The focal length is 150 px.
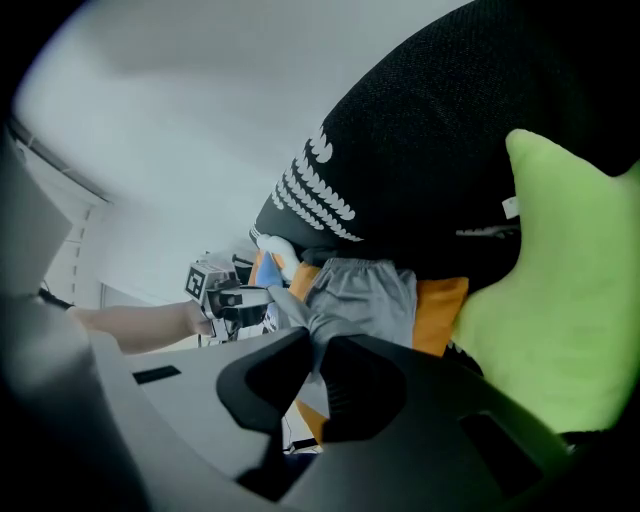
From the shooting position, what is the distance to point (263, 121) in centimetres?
22.0

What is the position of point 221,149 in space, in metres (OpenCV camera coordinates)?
(-0.255, -0.271, 0.302)

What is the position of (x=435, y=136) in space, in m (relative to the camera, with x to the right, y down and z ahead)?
(0.135, -0.136, 0.121)

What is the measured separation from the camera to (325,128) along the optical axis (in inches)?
7.66

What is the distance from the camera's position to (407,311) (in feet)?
0.523

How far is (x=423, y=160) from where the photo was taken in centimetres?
15.4

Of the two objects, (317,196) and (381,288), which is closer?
(381,288)

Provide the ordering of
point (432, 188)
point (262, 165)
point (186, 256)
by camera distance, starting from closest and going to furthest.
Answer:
point (432, 188) → point (262, 165) → point (186, 256)

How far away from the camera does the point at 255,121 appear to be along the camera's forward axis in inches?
8.66

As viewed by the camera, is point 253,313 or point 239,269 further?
point 239,269

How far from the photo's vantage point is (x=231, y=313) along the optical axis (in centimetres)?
25.4

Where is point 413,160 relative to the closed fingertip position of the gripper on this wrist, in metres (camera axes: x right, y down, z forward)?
(0.131, -0.177, 0.055)

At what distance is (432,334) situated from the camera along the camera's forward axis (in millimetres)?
137

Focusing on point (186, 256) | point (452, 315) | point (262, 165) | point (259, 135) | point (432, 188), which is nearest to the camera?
point (452, 315)

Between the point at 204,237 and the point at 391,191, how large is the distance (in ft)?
6.920

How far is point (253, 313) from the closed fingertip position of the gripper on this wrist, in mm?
215

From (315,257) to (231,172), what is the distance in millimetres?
444

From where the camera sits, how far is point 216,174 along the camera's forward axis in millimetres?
423

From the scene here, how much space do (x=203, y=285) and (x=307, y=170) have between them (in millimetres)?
295

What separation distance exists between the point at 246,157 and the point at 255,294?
0.343 meters

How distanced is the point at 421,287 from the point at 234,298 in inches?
11.75

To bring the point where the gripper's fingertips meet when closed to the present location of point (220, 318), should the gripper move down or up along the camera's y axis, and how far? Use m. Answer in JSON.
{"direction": "down", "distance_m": 0.070}

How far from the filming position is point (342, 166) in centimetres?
22.8

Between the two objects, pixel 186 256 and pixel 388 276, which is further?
pixel 186 256

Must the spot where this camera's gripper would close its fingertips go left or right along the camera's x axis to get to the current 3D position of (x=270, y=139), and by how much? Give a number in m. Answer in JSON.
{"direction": "left", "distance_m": 0.098}

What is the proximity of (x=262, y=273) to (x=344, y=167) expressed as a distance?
69.5 cm

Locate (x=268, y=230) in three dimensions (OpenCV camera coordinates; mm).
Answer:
(-252, -114, 712)
